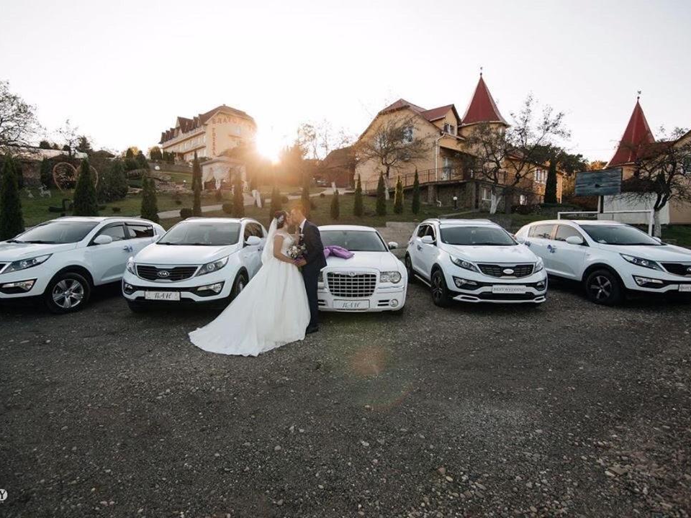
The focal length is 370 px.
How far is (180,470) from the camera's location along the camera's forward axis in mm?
2642

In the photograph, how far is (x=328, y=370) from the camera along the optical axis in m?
4.41

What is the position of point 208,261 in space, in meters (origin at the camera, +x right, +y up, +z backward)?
(-2.36, -0.04, -6.18)

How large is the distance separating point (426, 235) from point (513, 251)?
88.4 inches

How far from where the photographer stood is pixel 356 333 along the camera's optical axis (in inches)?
226

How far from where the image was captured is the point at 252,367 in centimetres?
446

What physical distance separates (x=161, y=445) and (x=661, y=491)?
3.68m

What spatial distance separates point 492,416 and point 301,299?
308cm

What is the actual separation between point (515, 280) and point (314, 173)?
112 ft

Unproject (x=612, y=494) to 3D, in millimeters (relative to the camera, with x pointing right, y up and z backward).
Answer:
(1810, -1599, -2565)

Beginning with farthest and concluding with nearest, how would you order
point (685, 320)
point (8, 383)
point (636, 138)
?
point (636, 138) → point (685, 320) → point (8, 383)

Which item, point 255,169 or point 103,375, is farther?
point 255,169

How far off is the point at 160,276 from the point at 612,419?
623 cm

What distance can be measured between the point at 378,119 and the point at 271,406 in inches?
1561

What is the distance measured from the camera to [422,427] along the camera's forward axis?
3.29 meters

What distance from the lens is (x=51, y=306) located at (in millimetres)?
6397

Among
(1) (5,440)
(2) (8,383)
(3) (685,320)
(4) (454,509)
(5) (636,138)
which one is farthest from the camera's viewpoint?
(5) (636,138)

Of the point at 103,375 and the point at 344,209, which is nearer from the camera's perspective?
the point at 103,375

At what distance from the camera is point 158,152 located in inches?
2331

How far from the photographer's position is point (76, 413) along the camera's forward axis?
133 inches

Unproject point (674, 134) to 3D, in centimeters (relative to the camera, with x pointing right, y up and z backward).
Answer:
(1838, 696, -2130)

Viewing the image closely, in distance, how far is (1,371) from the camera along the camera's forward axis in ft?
13.8

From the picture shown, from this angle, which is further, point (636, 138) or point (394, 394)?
point (636, 138)
